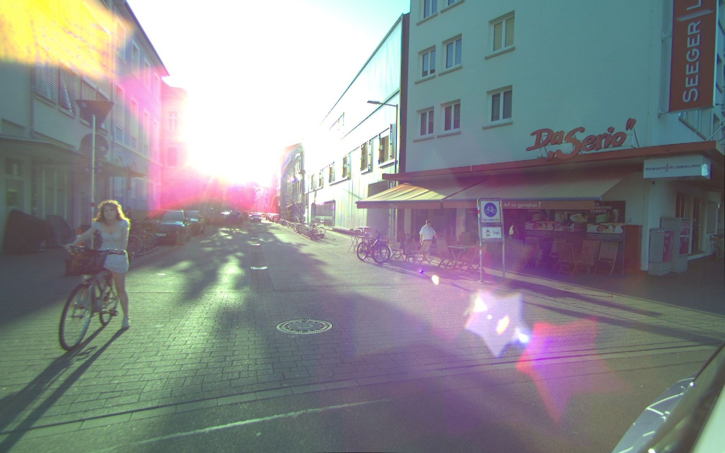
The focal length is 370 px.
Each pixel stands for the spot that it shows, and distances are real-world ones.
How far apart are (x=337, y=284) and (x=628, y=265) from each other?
9079 millimetres

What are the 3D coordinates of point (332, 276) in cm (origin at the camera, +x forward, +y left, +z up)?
(1030, 70, -143)

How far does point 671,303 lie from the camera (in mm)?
7266

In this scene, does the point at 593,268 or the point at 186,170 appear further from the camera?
the point at 186,170

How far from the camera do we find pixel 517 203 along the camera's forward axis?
433 inches

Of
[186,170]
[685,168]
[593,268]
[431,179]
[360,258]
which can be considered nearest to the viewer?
[685,168]

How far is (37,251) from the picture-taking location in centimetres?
1156

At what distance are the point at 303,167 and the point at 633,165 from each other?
160 ft

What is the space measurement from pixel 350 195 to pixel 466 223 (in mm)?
14465

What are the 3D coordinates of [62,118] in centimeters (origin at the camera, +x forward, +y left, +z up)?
(1465, 1154, 391)

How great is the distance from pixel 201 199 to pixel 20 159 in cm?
4738

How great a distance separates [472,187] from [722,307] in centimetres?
763

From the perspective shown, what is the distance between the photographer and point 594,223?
1211 cm

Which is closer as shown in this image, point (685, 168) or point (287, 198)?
point (685, 168)

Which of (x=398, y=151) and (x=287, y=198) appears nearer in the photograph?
(x=398, y=151)

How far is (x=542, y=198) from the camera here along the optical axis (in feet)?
34.3

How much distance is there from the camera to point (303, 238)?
88.9 feet

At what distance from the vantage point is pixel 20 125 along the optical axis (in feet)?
39.4

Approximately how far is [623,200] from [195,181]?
160 feet

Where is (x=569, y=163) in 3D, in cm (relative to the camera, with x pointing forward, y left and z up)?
(1241, -701, 187)

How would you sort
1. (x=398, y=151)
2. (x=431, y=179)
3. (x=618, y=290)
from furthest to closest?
(x=398, y=151), (x=431, y=179), (x=618, y=290)

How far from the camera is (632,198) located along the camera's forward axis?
11.7 meters

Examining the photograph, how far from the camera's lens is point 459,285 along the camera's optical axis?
29.2 ft
